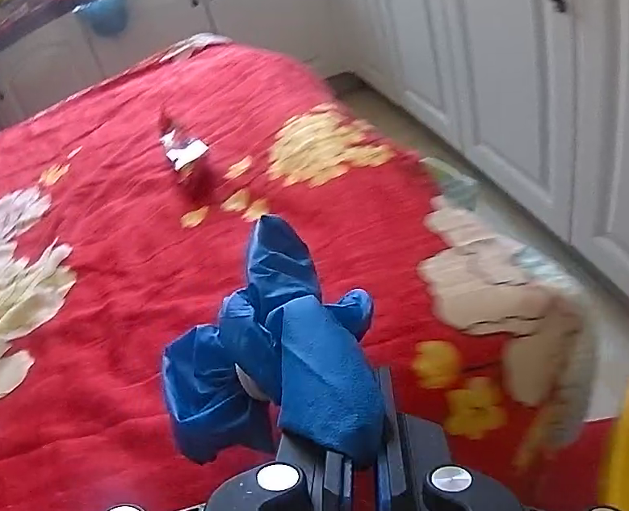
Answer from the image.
<question>I want the one farther from the camera, the spot at (279, 497) or the knotted blue bag @ (283, 367). Write unknown for anything that's not in the picture.</question>
<answer>The knotted blue bag @ (283, 367)</answer>
<question>Let me know the depth of the spot at (530, 155). Roughly is fine.</question>
<answer>0.83 meters</answer>
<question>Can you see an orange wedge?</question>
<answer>No</answer>
<question>Checking: how far is the spot at (60, 230) from my camera right now? Roughly is fine.</question>
<answer>0.32 meters</answer>
